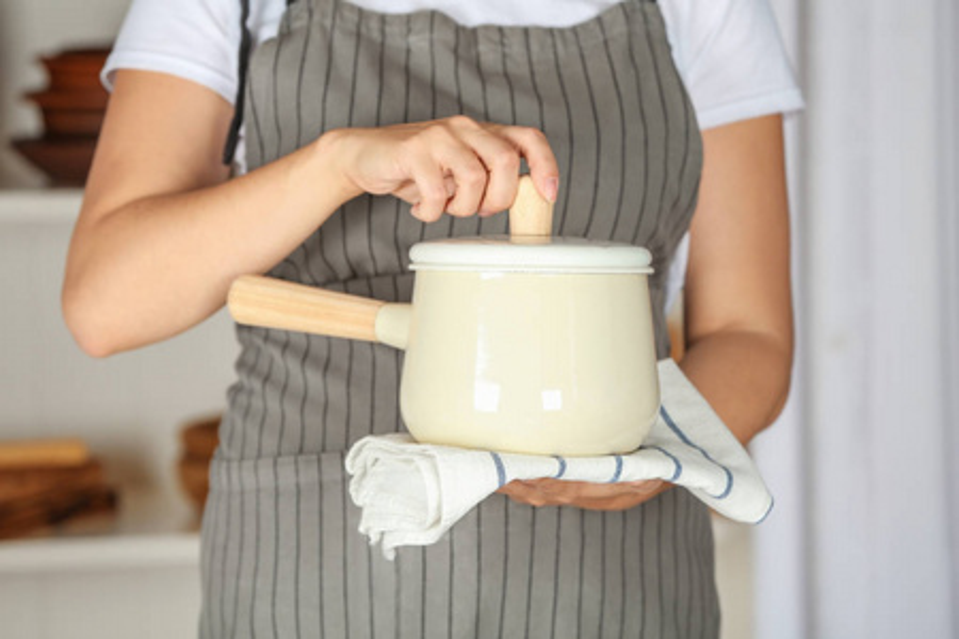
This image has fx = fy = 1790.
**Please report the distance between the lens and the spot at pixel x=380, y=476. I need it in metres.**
1.186 m

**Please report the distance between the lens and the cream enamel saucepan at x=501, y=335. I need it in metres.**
1.148 m

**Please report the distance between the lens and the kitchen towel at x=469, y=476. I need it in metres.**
1.144 m

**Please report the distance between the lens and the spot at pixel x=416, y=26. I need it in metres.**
1.561 m

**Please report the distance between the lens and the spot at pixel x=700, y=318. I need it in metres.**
1.714 m

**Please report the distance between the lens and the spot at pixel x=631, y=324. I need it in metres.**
1.180 m

